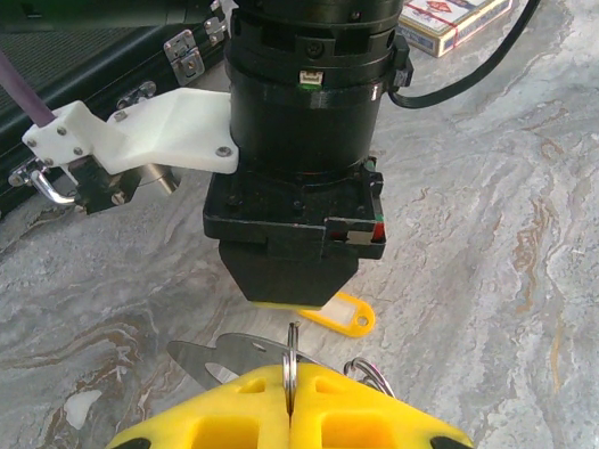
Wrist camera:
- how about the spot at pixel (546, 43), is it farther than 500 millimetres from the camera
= nope
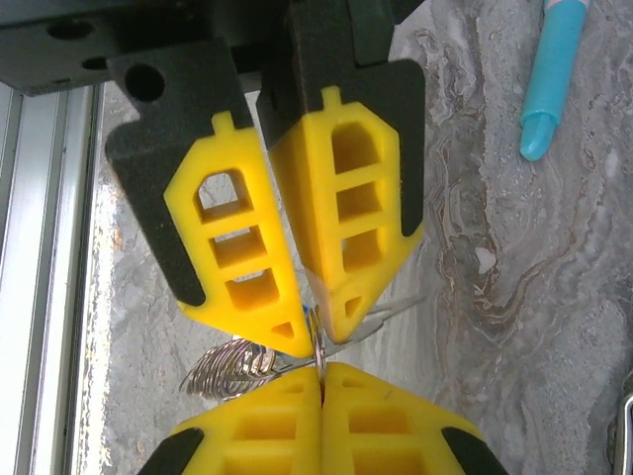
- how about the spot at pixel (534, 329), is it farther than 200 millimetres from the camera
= yep
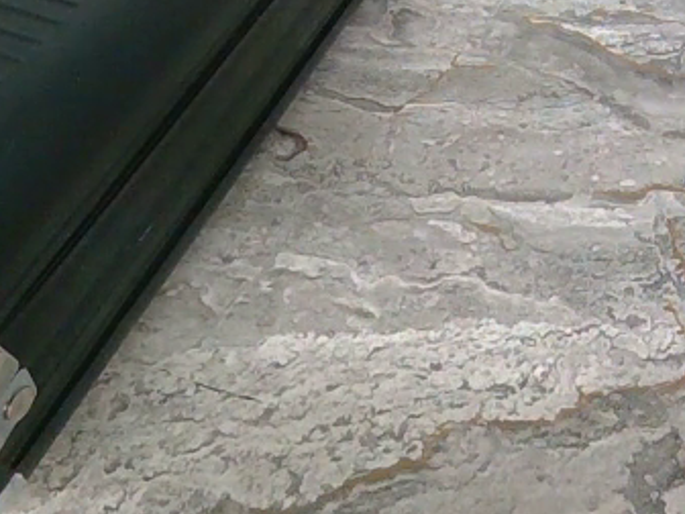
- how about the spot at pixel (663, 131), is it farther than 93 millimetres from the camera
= yep
